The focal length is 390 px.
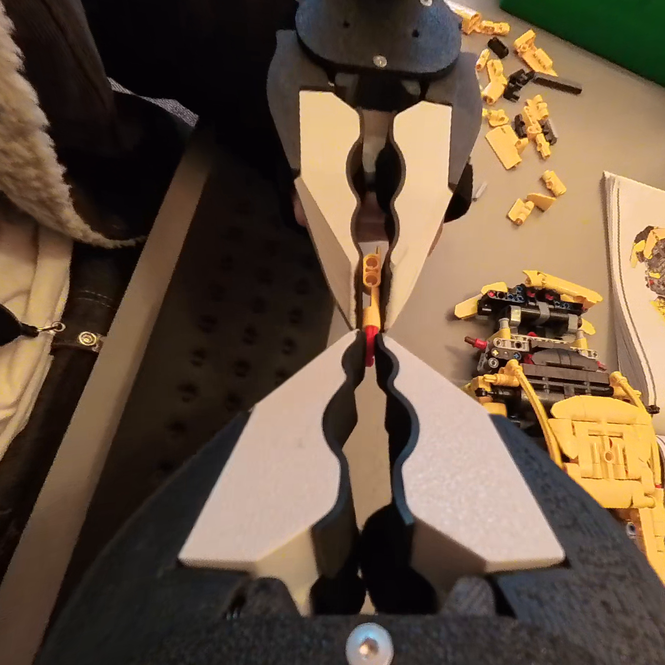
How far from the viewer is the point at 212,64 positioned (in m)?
0.259

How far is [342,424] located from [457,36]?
18.3 centimetres

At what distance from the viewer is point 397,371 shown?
0.361 ft

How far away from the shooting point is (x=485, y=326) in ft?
0.986

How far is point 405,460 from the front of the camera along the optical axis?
0.257ft

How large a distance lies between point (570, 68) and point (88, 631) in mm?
585

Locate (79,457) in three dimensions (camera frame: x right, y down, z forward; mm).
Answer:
(-139, 72, 229)

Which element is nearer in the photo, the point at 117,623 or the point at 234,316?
the point at 117,623

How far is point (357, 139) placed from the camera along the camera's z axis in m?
0.171

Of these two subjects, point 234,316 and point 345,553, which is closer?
point 345,553

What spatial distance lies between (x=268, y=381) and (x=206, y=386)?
0.034 metres

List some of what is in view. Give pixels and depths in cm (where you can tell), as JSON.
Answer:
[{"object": "table", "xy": [627, 144], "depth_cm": 41.0}, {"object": "yellow lego car", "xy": [567, 409], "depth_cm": 20.7}, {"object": "red pin", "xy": [370, 347]}]

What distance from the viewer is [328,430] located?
91mm

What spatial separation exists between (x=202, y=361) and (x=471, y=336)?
192 millimetres

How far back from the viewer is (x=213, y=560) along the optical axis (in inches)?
2.45

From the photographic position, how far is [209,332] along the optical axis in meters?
0.242

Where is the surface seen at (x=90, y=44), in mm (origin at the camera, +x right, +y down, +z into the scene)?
(-119, -141, 234)
